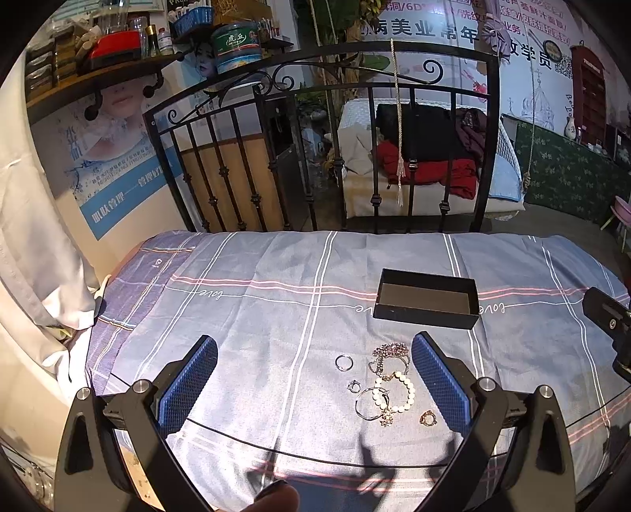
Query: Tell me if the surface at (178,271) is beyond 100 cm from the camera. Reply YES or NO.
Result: NO
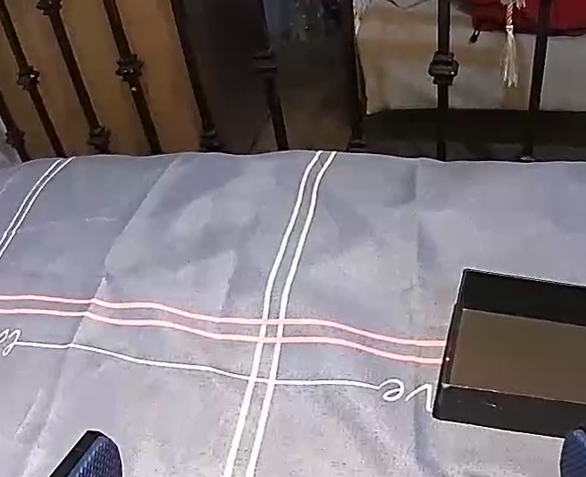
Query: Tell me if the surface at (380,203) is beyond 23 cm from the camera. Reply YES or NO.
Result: YES
